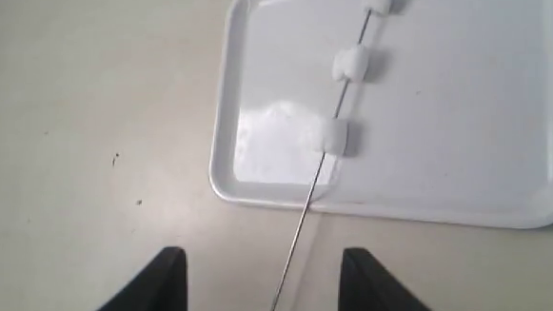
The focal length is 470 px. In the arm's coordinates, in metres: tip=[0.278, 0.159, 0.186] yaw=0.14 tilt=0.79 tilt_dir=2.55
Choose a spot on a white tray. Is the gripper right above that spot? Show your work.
White tray: at (462, 118)
Where the gripper would land: (461, 251)
Gap right in the picture ≈ 0.001 m
Gap up in the picture ≈ 0.082 m
Picture right, in the arm's axes = (cos(yaw), sin(yaw)) = (cos(0.14), sin(0.14)) = (0.990, 0.140)
Picture up, in the arm's axes = (-sin(yaw), cos(yaw)) = (-0.140, 0.990)
Move = gap right × picture right + gap up × picture up = 0.001 × (0.990, 0.140) + 0.082 × (-0.140, 0.990) = (-0.010, 0.081) m
Target = tip + move = (0.278, 0.159) + (-0.010, 0.081) = (0.268, 0.240) m
Distance to move = √((-0.010)² + 0.081²) = 0.082 m
Lined up (within 0.02 m)? 0.082 ≥ 0.02, so no
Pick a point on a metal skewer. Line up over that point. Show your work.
Metal skewer: at (362, 32)
Where the gripper would land: (461, 251)
Gap right in the picture ≈ -0.067 m
Gap up in the picture ≈ 0.155 m
Picture right, in the arm's axes = (cos(yaw), sin(yaw)) = (cos(0.14), sin(0.14)) = (0.990, 0.140)
Picture up, in the arm's axes = (-sin(yaw), cos(yaw)) = (-0.140, 0.990)
Move = gap right × picture right + gap up × picture up = -0.067 × (0.990, 0.140) + 0.155 × (-0.140, 0.990) = (-0.088, 0.144) m
Target = tip + move = (0.278, 0.159) + (-0.088, 0.144) = (0.190, 0.303) m
Distance to move = √((-0.088)² + 0.144²) = 0.169 m
Lined up before the move (within 0.02 m)? 0.169 ≥ 0.02, so no
